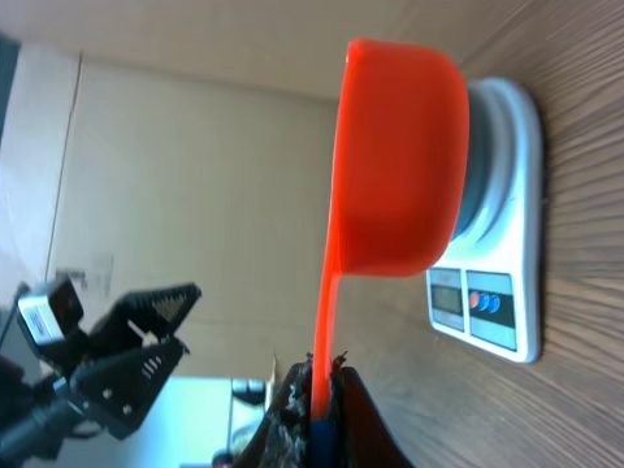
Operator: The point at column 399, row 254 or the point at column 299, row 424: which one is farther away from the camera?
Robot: The point at column 399, row 254
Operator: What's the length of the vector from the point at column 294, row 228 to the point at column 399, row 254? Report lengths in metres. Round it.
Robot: 1.03 m
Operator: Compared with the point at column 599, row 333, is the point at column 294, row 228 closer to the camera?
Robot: Nope
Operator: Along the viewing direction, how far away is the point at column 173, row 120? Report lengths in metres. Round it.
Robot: 1.03 m
